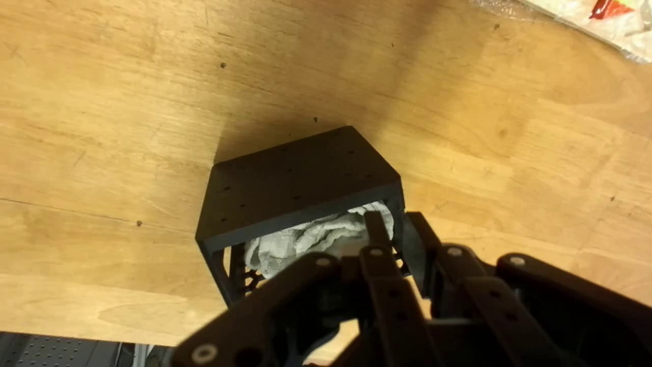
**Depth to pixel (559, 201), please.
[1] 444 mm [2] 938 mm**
1

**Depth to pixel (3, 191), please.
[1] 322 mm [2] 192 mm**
1

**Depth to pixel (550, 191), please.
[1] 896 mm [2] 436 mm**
2

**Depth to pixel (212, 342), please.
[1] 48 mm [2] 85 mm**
2

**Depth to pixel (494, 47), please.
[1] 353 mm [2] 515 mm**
1

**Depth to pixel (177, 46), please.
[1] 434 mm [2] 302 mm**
2

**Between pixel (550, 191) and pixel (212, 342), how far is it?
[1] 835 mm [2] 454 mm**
2

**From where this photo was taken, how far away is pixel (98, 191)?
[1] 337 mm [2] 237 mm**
1

